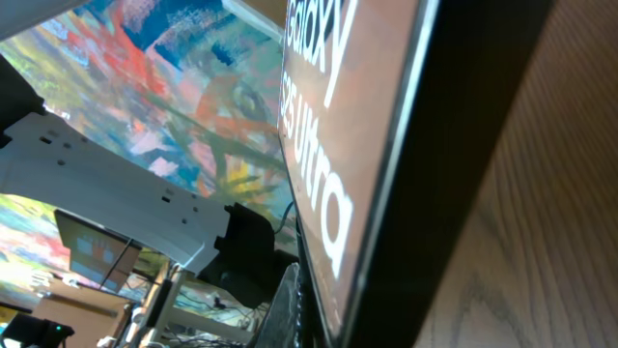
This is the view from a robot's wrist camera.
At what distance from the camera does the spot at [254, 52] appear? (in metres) I'd estimate 0.820 metres.
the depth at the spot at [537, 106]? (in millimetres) 270 millimetres from the camera.
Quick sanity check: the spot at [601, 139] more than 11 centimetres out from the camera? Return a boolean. true
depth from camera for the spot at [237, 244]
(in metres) Estimated at 0.330 metres.
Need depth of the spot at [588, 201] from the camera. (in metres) 0.205 metres, roughly.
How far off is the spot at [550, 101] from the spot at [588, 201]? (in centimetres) 9.9 centimetres
